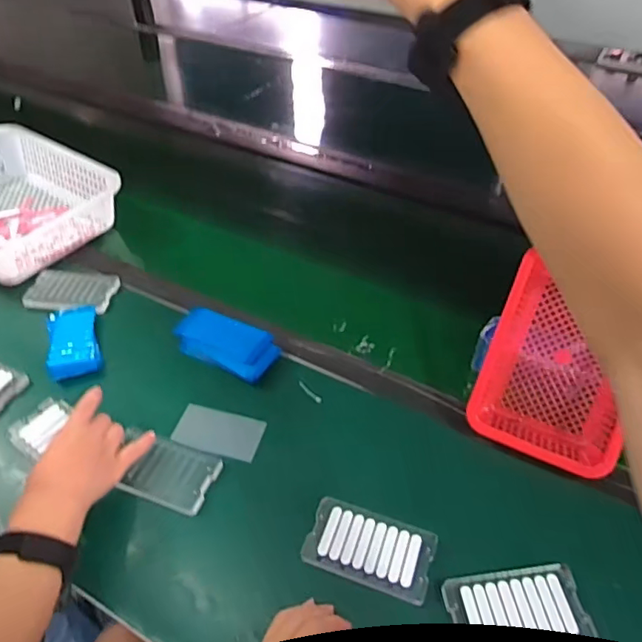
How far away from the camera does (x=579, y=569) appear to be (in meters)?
0.544

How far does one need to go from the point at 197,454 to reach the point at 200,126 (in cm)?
77.6

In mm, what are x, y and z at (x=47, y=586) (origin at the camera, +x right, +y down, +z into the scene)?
(-221, 214, 441)

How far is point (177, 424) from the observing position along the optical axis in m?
0.634

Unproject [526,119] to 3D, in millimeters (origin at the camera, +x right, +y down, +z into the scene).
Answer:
(104, -102, 277)

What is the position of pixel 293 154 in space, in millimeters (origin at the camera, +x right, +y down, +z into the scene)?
(-54, -325, 1067)

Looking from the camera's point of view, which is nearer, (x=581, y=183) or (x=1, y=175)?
(x=581, y=183)

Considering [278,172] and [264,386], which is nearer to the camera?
[264,386]

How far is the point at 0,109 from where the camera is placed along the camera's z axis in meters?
1.292

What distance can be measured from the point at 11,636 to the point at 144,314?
0.421 m

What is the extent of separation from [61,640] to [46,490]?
14.46 inches

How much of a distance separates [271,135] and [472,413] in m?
0.731

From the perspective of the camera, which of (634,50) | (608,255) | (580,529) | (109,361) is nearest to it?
(608,255)

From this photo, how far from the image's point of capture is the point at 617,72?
4.712ft

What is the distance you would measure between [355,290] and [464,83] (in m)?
0.493

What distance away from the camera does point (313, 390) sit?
0.667 meters

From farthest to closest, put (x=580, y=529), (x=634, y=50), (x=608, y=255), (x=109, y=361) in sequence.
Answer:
(x=634, y=50) → (x=109, y=361) → (x=580, y=529) → (x=608, y=255)

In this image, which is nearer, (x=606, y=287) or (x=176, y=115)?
(x=606, y=287)

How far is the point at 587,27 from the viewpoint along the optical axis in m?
1.405

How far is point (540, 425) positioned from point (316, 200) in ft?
1.875

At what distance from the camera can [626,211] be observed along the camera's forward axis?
10.10 inches

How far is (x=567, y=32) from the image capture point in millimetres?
1477

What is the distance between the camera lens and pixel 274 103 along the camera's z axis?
71.86 inches
